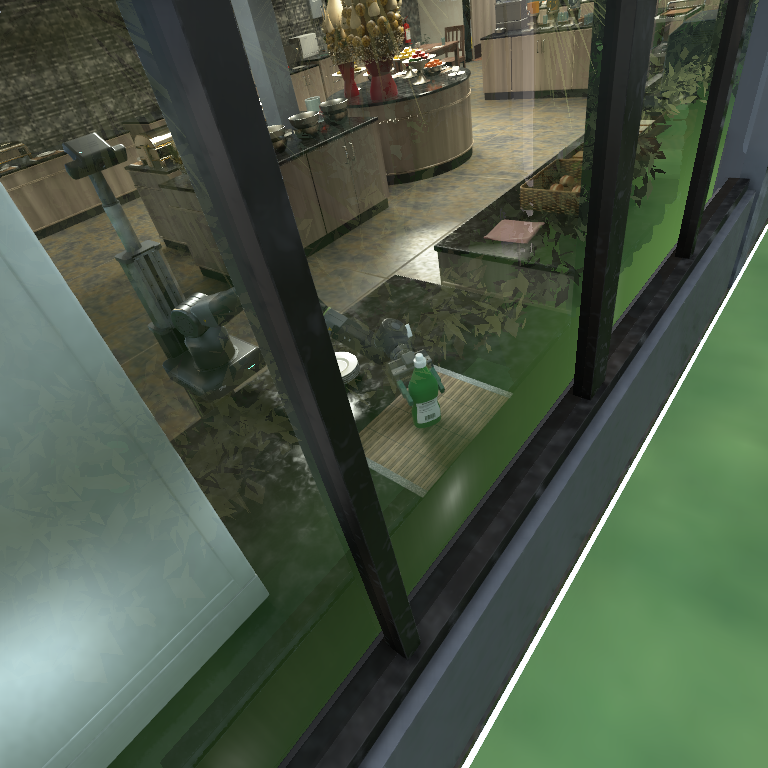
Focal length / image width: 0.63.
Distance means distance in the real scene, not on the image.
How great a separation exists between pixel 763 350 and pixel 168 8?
3341mm

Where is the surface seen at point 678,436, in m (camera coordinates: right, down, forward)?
(1.453, 0.259, 2.438)

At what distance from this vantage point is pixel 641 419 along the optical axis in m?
2.119

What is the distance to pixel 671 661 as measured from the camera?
5.622 ft

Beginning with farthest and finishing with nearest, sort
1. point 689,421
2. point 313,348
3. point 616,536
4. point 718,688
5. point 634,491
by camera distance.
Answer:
point 689,421 > point 634,491 > point 616,536 > point 718,688 > point 313,348

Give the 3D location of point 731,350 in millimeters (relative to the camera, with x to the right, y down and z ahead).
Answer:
(1992, -192, 2833)

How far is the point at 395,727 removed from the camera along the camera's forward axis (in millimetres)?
1061

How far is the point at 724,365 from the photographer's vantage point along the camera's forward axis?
2752 mm

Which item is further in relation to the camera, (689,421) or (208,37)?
(689,421)

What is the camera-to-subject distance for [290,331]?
0.544 metres

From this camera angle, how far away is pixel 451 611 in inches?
46.04

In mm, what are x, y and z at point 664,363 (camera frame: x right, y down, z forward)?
(1207, -88, 2127)

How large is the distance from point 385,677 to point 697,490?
1787 millimetres

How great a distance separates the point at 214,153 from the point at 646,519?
226.7 centimetres

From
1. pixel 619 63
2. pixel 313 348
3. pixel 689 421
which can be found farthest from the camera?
pixel 689 421

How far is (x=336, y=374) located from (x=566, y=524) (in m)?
1.294

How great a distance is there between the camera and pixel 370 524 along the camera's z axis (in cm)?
79.7

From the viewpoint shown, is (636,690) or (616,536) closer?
(636,690)

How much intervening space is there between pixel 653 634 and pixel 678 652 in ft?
0.286

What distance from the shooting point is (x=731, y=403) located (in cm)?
253.7

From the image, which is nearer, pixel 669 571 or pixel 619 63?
pixel 619 63

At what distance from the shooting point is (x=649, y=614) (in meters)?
1.841

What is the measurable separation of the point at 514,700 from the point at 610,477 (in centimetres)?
89.4
